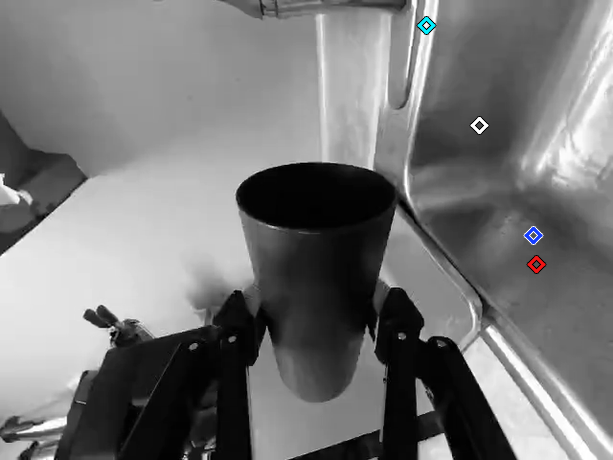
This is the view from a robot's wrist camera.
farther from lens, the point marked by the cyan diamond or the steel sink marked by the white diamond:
the steel sink marked by the white diamond
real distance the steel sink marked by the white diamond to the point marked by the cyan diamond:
14.8 centimetres
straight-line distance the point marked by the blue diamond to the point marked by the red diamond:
4.6 centimetres
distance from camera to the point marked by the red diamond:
25.0 centimetres
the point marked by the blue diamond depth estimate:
27.5 centimetres
